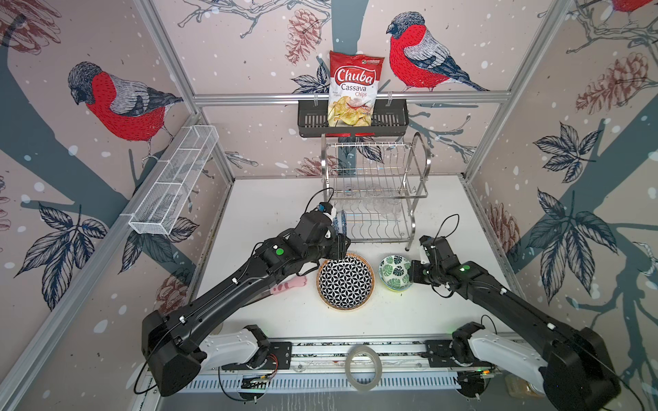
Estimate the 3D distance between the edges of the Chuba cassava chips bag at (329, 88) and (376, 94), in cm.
16.7
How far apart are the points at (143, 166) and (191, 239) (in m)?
0.34
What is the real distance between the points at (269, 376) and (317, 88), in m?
0.97
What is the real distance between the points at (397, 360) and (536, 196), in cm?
69.8
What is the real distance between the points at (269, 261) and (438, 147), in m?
0.96
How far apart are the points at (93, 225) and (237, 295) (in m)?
0.43
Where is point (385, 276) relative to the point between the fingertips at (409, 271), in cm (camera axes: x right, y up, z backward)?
-8.0, -2.0, -0.7
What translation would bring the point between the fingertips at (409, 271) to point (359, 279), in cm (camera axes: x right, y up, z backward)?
-17.0, -3.3, -2.0
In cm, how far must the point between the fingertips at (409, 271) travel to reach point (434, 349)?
23.2
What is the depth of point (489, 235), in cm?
105.7
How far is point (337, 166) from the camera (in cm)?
123.9
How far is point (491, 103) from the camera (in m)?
0.98
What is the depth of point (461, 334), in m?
0.66
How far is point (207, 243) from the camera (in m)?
1.06
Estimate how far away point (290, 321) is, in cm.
81.3
